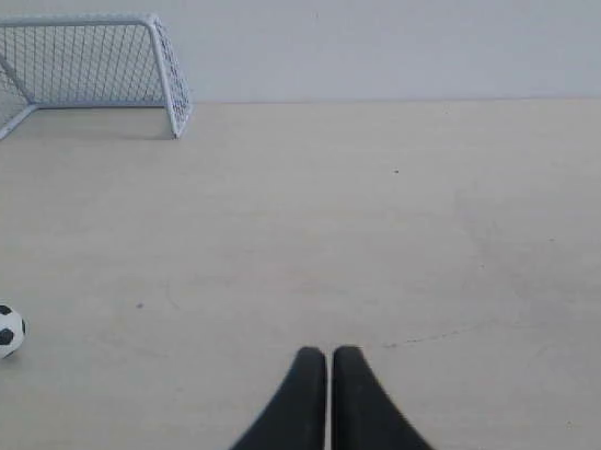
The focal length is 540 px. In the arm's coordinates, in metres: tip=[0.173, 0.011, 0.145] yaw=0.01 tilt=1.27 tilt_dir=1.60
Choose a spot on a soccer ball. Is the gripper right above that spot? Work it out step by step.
Soccer ball: at (4, 322)
Spot straight below the gripper: below the image
Offset right in the image ≈ -0.200 m
Offset up in the image ≈ 0.153 m
Image right, in the arm's axes = (cos(yaw), sin(yaw)) = (cos(0.01), sin(0.01)) = (1.000, 0.010)
Image up, in the arm's axes = (-sin(yaw), cos(yaw)) = (-0.010, 1.000)
Move = offset right × image right + offset up × image up = -0.200 × (1.000, 0.010) + 0.153 × (-0.010, 1.000) = (-0.202, 0.151) m
New position = tip + move = (0.173, 0.011) + (-0.202, 0.151) = (-0.029, 0.162) m
Length of the move = √((-0.202)² + 0.151²) = 0.252 m
Lined up (within 0.02 m)? 0.252 ≥ 0.02, so no
